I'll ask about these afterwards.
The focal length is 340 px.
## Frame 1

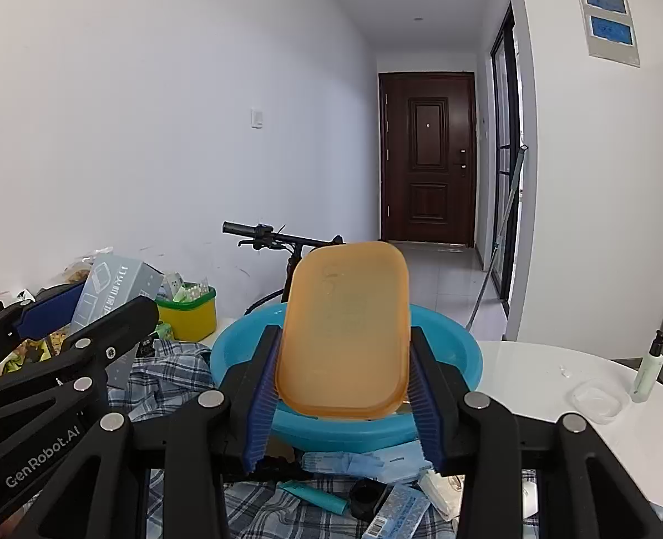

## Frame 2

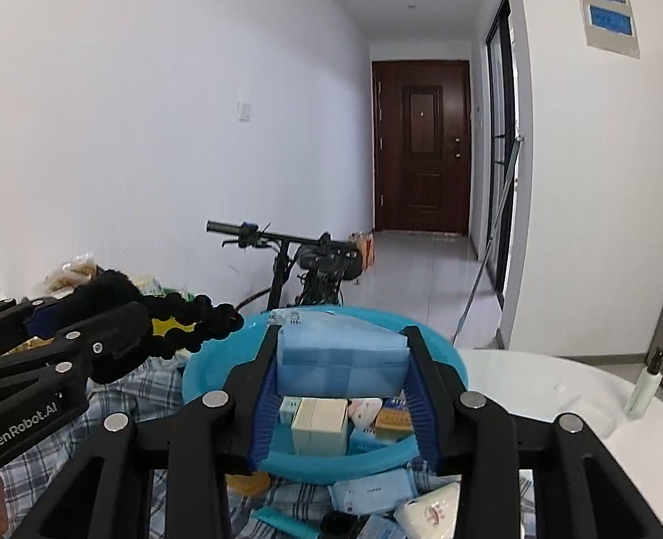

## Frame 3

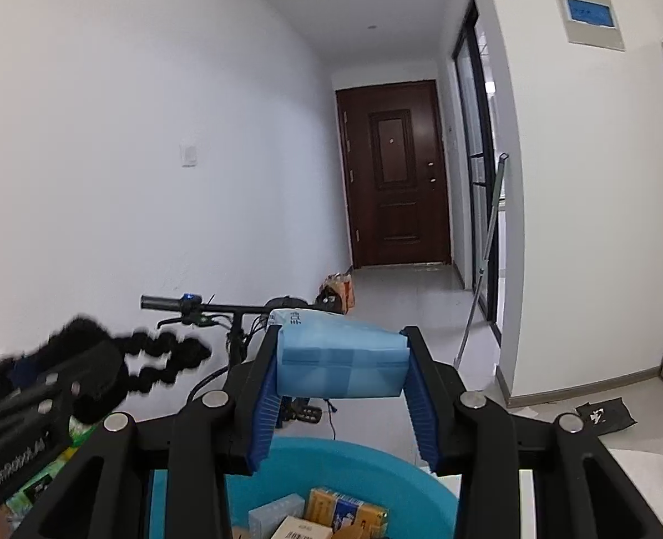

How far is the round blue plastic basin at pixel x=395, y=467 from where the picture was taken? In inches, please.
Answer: 11.7 inches from the camera.
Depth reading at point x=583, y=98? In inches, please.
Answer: That's 38.3 inches.
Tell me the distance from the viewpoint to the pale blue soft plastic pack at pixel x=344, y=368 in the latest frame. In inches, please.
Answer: I'd estimate 3.9 inches.
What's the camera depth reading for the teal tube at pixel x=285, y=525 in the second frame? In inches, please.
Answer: About 10.5 inches.
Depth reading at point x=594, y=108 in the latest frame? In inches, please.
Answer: Estimated at 38.2 inches.
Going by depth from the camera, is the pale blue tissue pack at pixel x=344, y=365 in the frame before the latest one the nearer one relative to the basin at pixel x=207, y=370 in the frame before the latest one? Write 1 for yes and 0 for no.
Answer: 1
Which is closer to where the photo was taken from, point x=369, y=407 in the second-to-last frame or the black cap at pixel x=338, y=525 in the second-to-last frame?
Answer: The black cap at pixel x=338, y=525 in the second-to-last frame is the nearer one.
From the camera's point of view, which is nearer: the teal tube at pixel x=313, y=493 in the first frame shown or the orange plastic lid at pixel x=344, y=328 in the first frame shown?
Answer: The orange plastic lid, it seems.
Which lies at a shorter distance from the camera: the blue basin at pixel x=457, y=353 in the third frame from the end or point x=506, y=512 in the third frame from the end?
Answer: The closer one is point x=506, y=512 in the third frame from the end.
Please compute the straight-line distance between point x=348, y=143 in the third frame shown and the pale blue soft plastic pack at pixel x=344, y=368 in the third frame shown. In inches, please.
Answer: roughly 158.3 inches
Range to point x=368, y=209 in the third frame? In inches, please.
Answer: Somewhere near 158.0 inches.
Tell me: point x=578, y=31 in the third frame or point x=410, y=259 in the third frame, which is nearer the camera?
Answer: I'd say point x=578, y=31 in the third frame.
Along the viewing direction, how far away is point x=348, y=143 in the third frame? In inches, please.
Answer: Looks like 150.6 inches.
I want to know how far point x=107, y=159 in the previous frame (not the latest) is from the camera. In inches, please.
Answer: Its depth is about 29.4 inches.
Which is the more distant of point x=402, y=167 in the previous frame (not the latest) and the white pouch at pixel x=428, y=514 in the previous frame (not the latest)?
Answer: Point x=402, y=167 in the previous frame (not the latest) is the farther one.
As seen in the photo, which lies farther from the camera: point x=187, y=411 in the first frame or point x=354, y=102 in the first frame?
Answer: Point x=354, y=102 in the first frame is farther.
